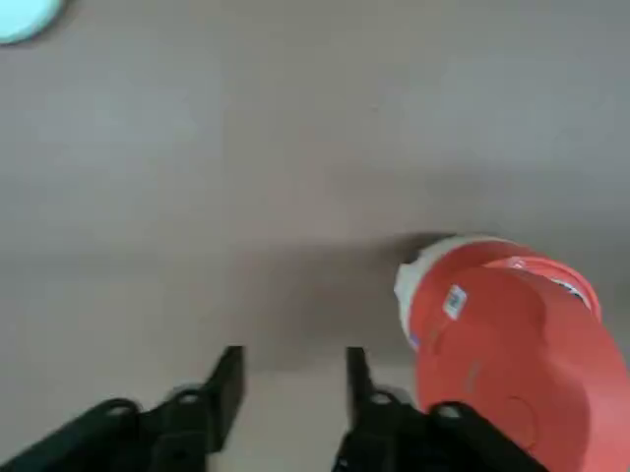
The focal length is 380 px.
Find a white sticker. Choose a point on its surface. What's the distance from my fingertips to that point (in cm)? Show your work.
Where the fingertips would meet: at (296, 365), depth ≈ 15.6 cm
White sticker: at (456, 299), depth ≈ 34.7 cm
Ahead = object depth - fingertip depth = 34.7 - 15.6 = 19.1 cm
Right of the fingertips ≈ 13.5 cm
Down from the fingertips ≈ 0.2 cm
Straight-line distance = √(ahead² + right² + down²) = √(19.1² + 13.5² + 0.2²) = 23.4 cm
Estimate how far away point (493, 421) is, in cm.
26.2
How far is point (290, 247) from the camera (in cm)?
49.9
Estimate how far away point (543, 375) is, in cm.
24.0
